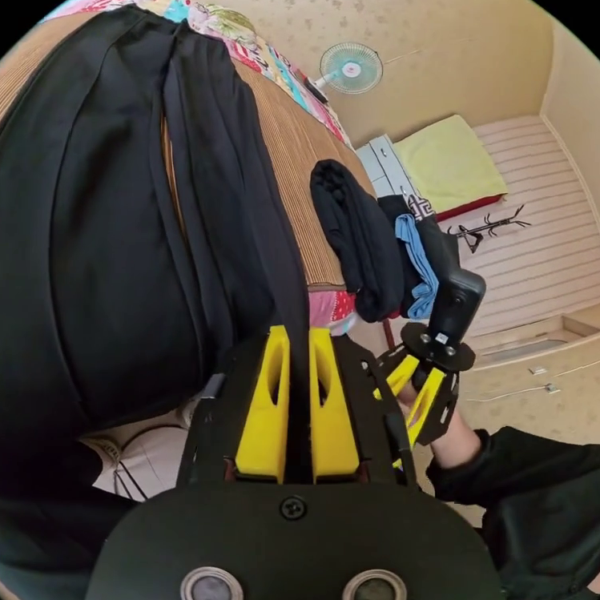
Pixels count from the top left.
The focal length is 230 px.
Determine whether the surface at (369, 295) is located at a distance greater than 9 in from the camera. Yes
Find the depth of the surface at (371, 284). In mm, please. 494 mm
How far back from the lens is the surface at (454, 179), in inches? 69 in
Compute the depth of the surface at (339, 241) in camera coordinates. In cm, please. 50 cm
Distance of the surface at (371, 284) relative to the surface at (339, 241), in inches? 5 in
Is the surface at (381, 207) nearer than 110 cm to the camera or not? Yes
